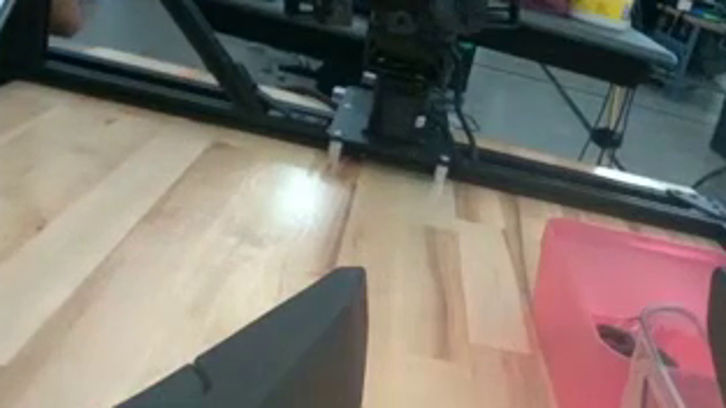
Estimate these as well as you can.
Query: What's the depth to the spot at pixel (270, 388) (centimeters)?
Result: 7.1
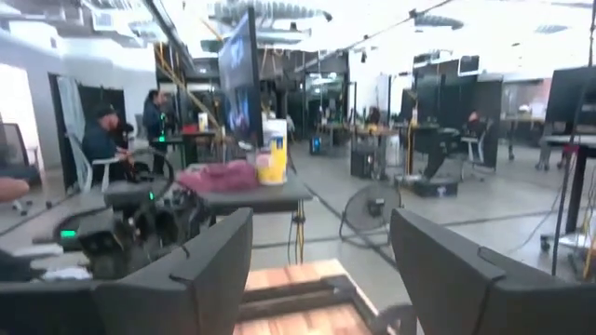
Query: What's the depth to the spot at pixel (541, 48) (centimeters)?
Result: 468.4
